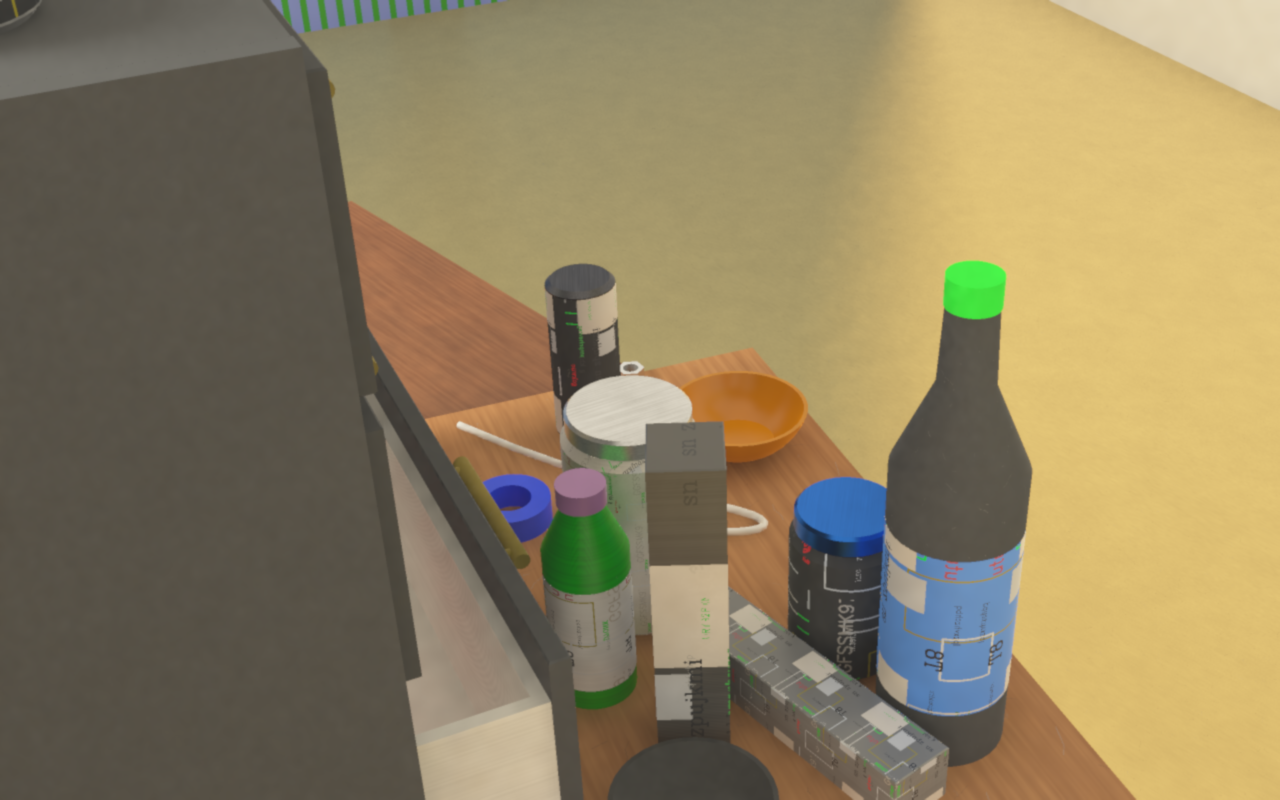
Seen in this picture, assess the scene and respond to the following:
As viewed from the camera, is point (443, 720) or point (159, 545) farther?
point (443, 720)

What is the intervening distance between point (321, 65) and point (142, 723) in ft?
0.934

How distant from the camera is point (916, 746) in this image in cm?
84.9

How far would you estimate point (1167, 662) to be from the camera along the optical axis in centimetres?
201.1

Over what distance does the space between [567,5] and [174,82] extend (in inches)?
161.14

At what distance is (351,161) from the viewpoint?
11.658 feet

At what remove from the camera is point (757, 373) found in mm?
1200

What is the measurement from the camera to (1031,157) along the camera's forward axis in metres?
3.410

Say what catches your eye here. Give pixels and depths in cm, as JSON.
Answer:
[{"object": "can", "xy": [581, 330], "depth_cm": 112.7}, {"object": "jar", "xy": [838, 571], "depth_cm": 89.7}]

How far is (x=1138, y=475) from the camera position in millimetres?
2369

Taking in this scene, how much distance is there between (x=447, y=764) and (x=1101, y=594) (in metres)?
1.569

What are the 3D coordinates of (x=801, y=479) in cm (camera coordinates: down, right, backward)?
(5.9, 12.0, -113.4)

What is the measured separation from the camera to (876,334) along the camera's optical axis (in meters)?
2.772

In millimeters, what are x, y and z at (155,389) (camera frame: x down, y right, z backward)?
(-4, -180, -569)

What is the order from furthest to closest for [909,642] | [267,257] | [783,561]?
[783,561], [909,642], [267,257]

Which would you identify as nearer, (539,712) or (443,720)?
(539,712)

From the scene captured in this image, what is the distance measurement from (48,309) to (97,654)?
0.506 feet

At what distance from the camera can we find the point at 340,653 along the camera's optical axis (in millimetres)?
664
